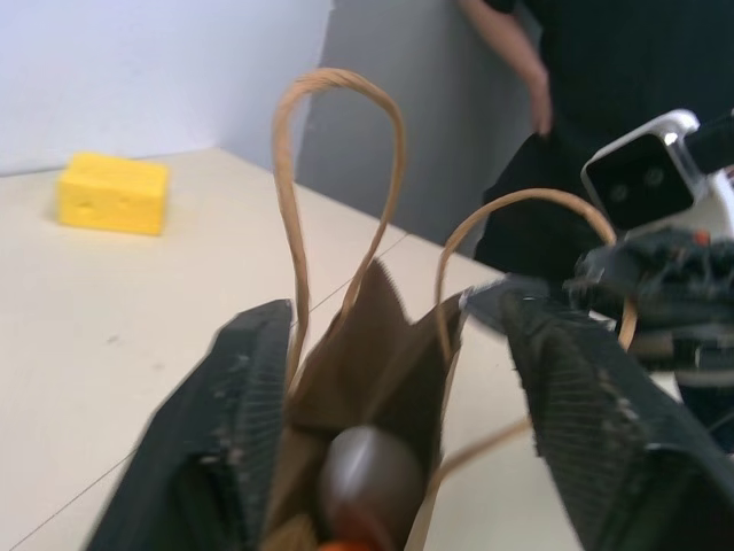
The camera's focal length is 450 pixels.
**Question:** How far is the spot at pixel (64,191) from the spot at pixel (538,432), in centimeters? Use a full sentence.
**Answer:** From the spot at pixel (64,191) to the spot at pixel (538,432) it is 53.7 centimeters.

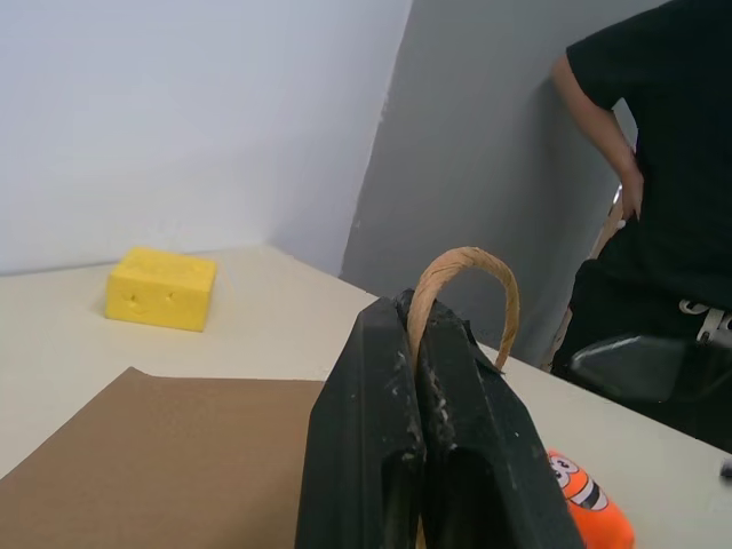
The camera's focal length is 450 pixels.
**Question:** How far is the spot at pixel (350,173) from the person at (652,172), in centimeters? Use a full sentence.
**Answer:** From the spot at pixel (350,173) to the person at (652,172) it is 63.1 centimeters.

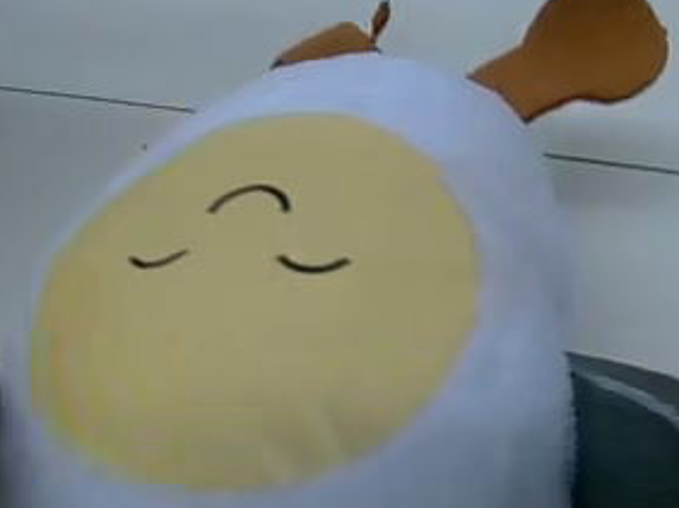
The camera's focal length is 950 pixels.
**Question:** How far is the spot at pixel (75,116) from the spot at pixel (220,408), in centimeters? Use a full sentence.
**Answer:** From the spot at pixel (75,116) to the spot at pixel (220,408) it is 12.5 centimeters.

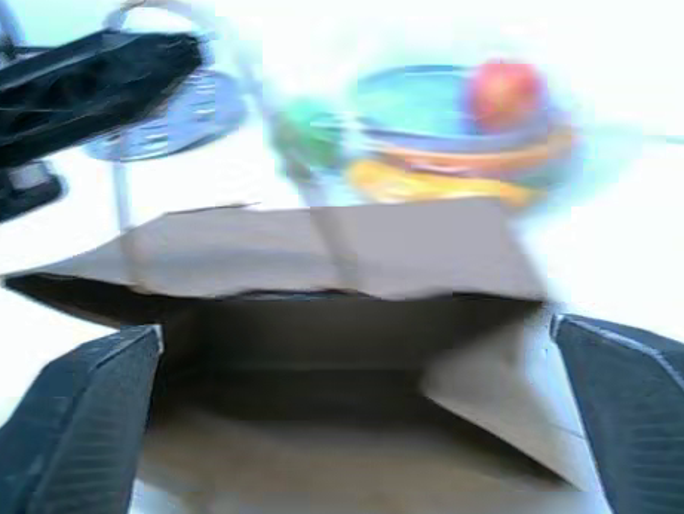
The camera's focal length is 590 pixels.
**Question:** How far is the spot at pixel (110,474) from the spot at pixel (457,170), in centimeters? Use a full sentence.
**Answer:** From the spot at pixel (110,474) to the spot at pixel (457,170) it is 42.2 centimeters.

